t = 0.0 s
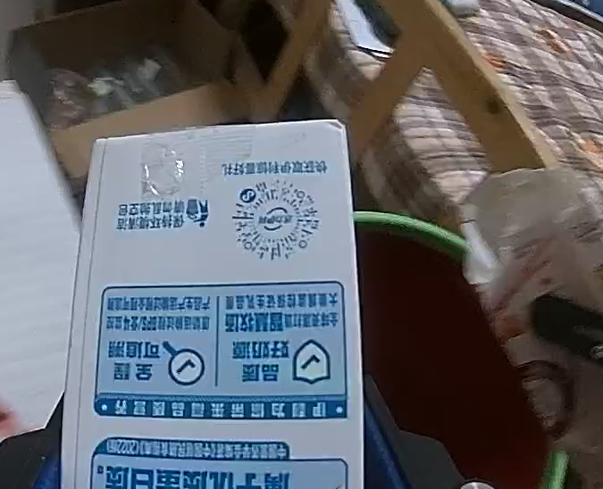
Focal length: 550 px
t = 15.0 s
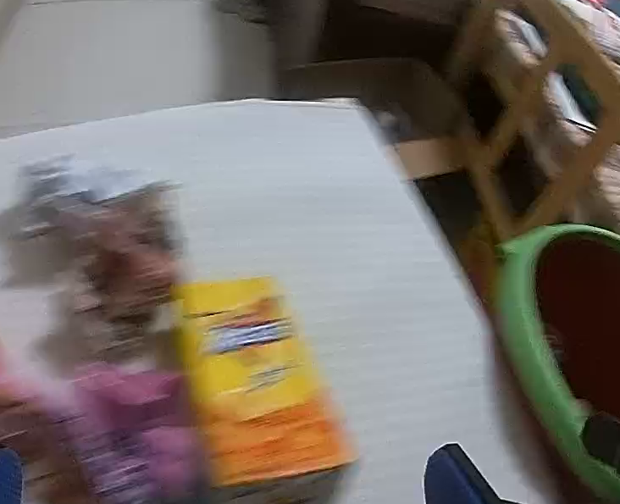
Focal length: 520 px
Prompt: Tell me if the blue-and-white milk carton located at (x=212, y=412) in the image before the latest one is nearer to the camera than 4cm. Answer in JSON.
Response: {"value": false}

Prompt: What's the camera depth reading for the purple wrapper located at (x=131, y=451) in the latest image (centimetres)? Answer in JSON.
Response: {"value_cm": 19.9}

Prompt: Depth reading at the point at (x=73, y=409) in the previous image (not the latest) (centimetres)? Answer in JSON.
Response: {"value_cm": 8.1}

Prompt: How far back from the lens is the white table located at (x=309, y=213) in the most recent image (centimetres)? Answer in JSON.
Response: {"value_cm": 38.5}

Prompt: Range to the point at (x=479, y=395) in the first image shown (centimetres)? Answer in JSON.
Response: {"value_cm": 38.7}

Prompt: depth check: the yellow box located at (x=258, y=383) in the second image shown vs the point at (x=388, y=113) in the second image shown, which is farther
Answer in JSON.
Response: {"value": "point at (x=388, y=113) in the second image shown"}

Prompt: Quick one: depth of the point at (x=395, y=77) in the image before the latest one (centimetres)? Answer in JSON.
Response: {"value_cm": 53.3}

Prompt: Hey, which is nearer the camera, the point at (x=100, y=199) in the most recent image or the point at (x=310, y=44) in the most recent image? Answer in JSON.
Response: {"value": "point at (x=100, y=199) in the most recent image"}

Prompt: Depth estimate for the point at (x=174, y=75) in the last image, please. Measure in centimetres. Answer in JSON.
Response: {"value_cm": 117.1}

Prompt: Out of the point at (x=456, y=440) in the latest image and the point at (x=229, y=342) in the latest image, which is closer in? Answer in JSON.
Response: {"value": "point at (x=229, y=342) in the latest image"}

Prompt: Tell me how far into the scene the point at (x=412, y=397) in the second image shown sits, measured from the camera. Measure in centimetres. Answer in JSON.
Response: {"value_cm": 31.9}

